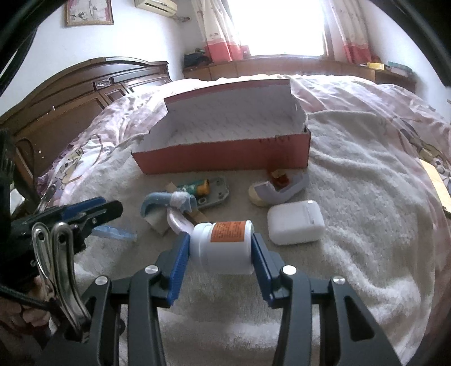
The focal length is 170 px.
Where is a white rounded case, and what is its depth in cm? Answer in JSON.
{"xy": [294, 222], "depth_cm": 14.5}
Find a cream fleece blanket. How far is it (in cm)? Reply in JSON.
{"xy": [352, 197], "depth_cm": 16.0}
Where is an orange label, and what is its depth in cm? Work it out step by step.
Pixel: (229, 232)
Opposite edges: (211, 232), (244, 231)
Apparent span = sqrt((244 - 211)^2 + (232 - 231)^2) = 33 px
True span: about 2.2 cm
Distance from the camera = focal length * true span / apparent span = 170 * 2.2 / 33 = 11.3 cm
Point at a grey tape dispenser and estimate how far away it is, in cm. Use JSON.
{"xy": [271, 193], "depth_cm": 16.6}
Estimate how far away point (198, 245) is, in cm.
11.1
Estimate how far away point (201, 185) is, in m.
0.210
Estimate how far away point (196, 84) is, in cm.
114.1
